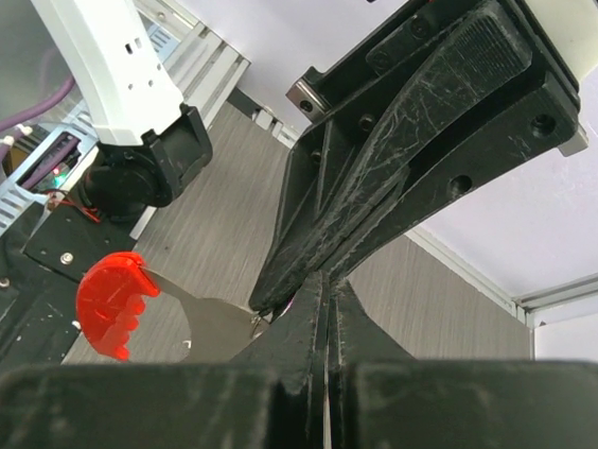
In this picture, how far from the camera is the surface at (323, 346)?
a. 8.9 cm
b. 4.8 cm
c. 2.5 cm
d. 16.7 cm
a
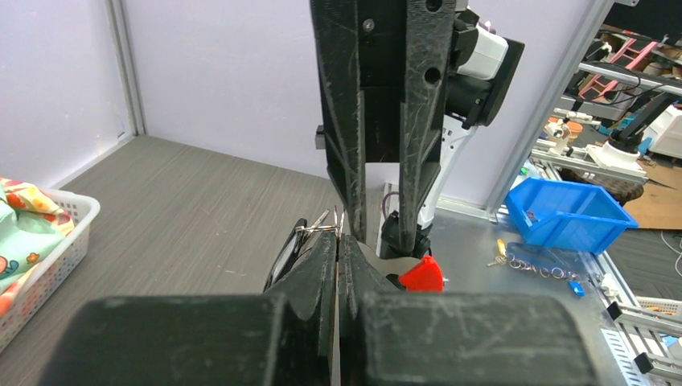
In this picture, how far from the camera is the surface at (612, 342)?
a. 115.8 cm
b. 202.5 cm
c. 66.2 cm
c
